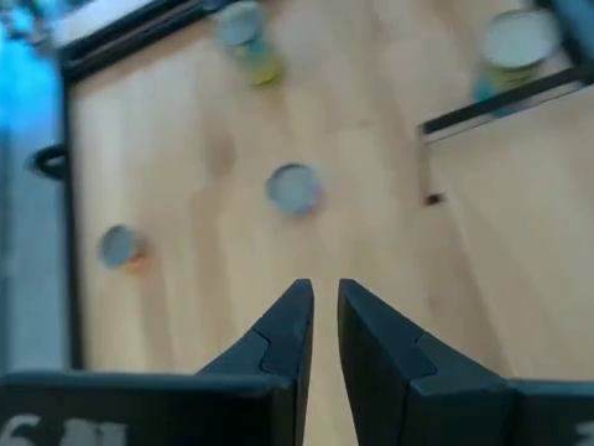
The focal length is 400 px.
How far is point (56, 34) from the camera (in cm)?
81.4
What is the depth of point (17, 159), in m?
2.121
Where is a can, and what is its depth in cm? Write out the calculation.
Location: (241, 36)
Edges: (228, 51), (268, 36)
Size in pixels = sqrt((268 - 228)**2 + (51 - 36)**2) = 43 px
Real size ~ 5.9 cm
Depth = focal length * real size / size in pixels = 400 * 5.9 / 43 = 54.9 cm
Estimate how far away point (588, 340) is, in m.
0.269
